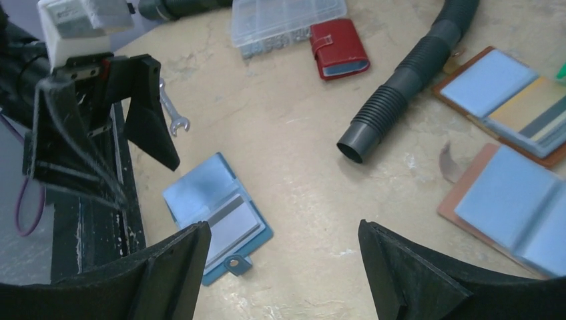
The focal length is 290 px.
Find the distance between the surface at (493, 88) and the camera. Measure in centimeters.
35.3 centimeters, roughly.

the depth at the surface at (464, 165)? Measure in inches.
Roughly 13.0 inches from the viewpoint.

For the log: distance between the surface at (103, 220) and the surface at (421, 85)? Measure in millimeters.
I'd say 492 millimeters.

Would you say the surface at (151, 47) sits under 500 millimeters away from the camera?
no

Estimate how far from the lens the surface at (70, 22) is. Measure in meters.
Maybe 0.211 meters.

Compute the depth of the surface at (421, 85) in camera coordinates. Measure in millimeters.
About 366 millimeters.

